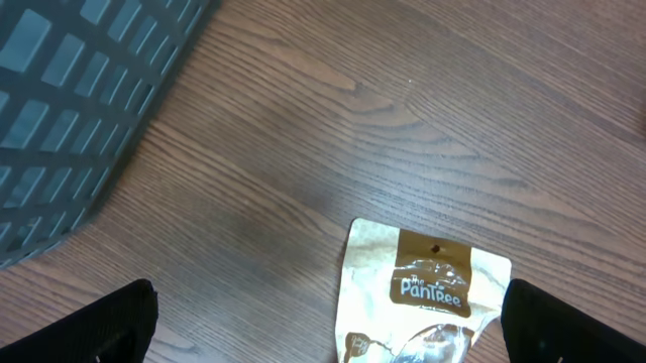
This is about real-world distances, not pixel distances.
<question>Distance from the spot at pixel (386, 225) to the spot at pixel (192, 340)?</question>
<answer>Approximately 20.7 centimetres.</answer>
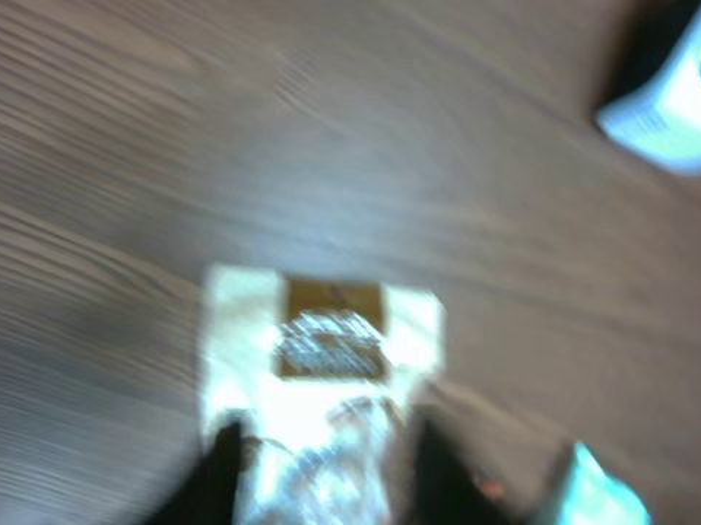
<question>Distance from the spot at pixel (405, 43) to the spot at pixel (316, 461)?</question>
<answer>Approximately 27.4 centimetres.</answer>
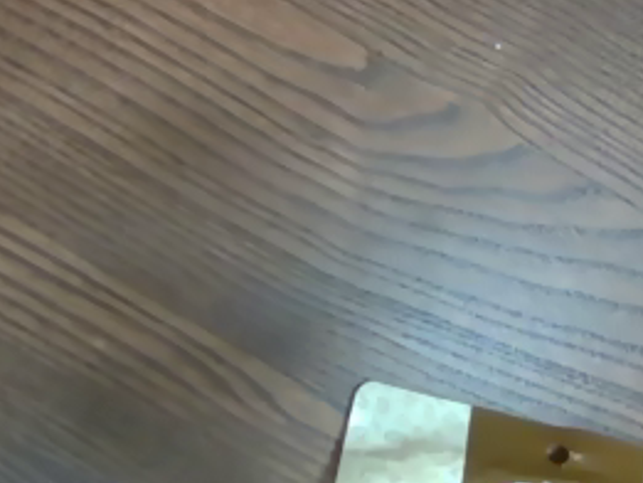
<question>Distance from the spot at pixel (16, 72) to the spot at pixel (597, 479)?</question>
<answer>Approximately 26.4 centimetres.</answer>
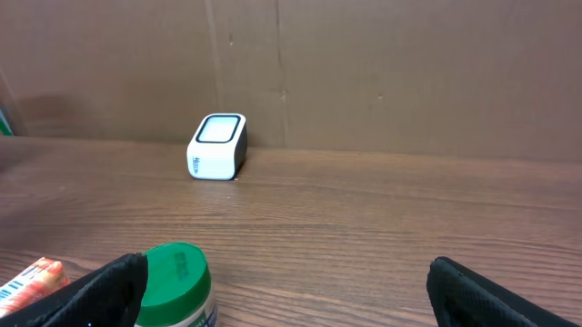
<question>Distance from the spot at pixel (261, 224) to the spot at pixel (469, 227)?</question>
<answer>Approximately 27.5 centimetres.</answer>
